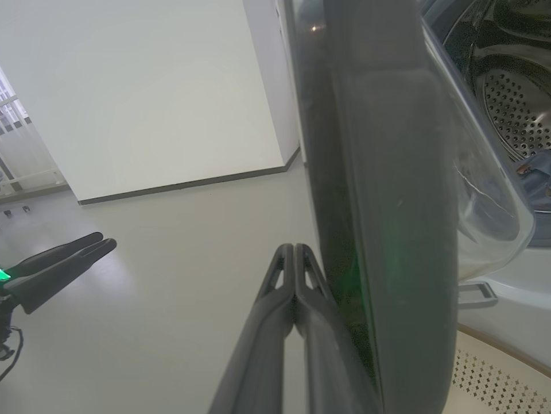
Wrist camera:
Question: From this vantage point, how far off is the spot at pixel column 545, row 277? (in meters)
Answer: 0.328 meters

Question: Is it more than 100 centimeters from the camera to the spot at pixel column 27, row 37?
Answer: yes

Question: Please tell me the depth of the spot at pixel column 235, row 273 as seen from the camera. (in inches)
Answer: 36.3 inches

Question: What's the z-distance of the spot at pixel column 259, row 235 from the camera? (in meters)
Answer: 1.120 meters

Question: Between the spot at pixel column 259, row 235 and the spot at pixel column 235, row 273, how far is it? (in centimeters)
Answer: 23.3 centimeters

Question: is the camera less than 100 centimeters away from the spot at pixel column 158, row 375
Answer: yes

